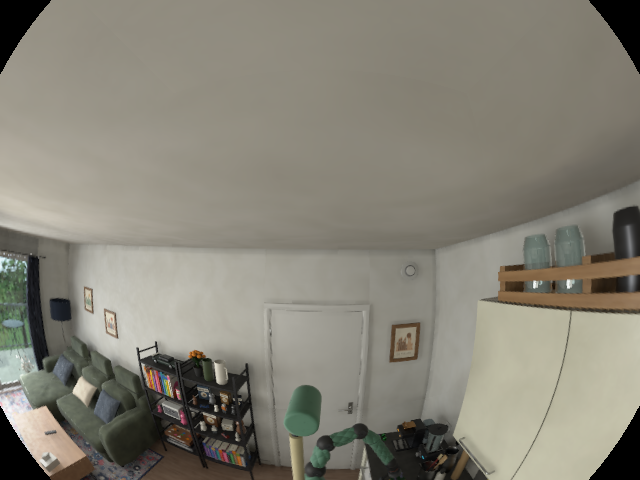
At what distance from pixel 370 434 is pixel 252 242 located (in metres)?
1.43

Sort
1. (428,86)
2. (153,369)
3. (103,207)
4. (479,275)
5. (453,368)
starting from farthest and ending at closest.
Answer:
(153,369) → (453,368) → (479,275) → (103,207) → (428,86)

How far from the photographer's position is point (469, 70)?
14.2 cm

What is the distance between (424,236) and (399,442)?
164.6 cm

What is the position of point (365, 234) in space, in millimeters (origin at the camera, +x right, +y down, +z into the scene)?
(240, -29, 1128)

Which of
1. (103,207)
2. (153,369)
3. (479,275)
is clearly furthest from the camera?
(153,369)

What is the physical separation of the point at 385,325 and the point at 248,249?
1380 millimetres

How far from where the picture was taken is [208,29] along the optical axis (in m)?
0.11

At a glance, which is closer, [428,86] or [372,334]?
[428,86]

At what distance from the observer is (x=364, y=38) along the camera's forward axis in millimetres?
135

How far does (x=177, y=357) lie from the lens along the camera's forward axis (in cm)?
172.6

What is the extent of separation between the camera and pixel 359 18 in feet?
0.37

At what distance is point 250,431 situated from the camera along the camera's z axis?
1.48 m

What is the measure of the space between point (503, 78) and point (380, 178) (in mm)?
331

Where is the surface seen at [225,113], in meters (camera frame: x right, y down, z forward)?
(-0.127, -0.170, 0.239)

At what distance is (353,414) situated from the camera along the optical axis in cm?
158.2

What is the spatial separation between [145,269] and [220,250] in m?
1.07

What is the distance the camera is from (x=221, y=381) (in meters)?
1.41

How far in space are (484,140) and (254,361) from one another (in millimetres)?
2118

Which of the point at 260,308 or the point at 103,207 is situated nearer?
the point at 103,207

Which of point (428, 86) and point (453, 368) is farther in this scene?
point (453, 368)

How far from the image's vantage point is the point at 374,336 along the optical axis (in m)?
1.71

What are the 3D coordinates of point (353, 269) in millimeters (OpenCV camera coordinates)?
(283, 249, 1807)
